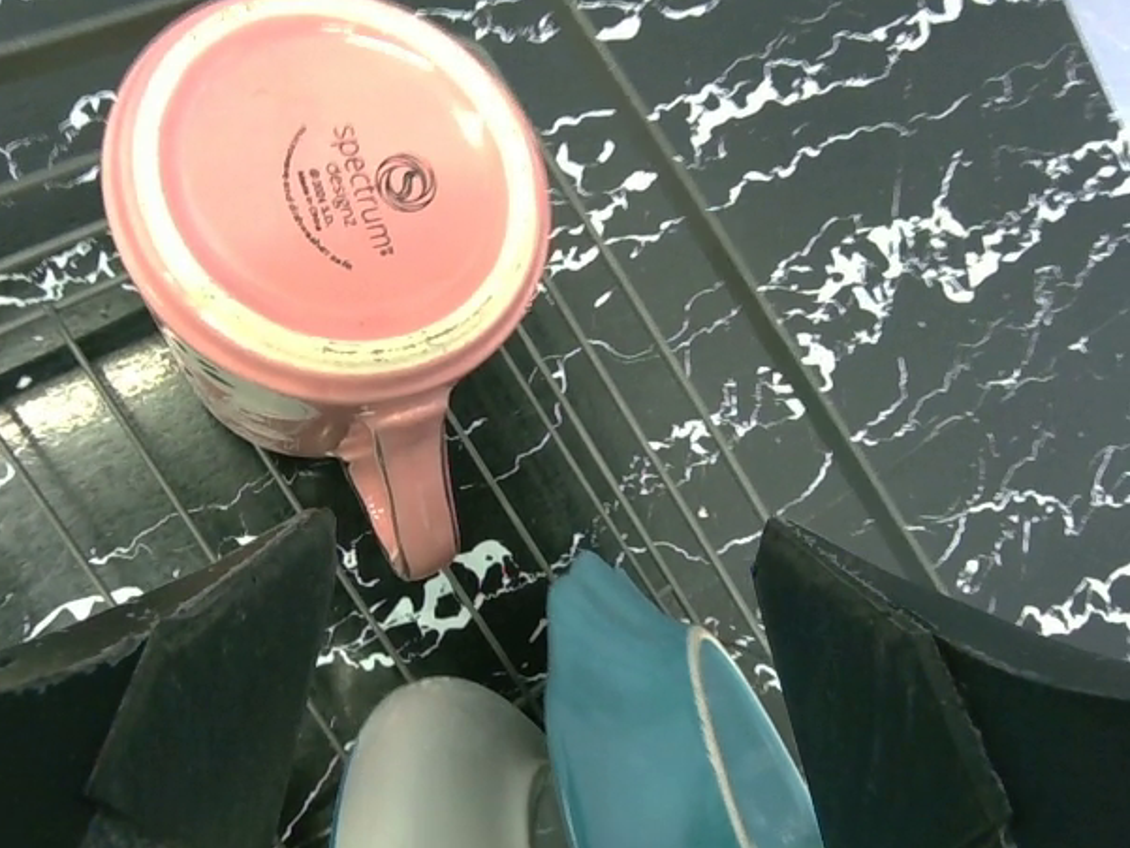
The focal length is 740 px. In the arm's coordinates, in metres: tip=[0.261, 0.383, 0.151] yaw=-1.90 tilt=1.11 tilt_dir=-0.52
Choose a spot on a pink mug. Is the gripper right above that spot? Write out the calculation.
Pink mug: at (324, 183)
Spot straight below the gripper: (467, 545)
Gap right in the image ≈ -0.044 m
Gap up in the image ≈ 0.065 m
Image right, in the arm's axes = (cos(yaw), sin(yaw)) = (cos(-1.90), sin(-1.90)) = (-0.323, -0.946)
Image up, in the arm's axes = (-sin(yaw), cos(yaw)) = (0.946, -0.323)
Move = gap right × image right + gap up × image up = -0.044 × (-0.323, -0.946) + 0.065 × (0.946, -0.323) = (0.076, 0.021) m
New position = tip + move = (0.261, 0.383) + (0.076, 0.021) = (0.337, 0.404) m
Distance to move = √(0.076² + 0.021²) = 0.079 m
Lined up (within 0.02 m)? 0.079 ≥ 0.02, so no
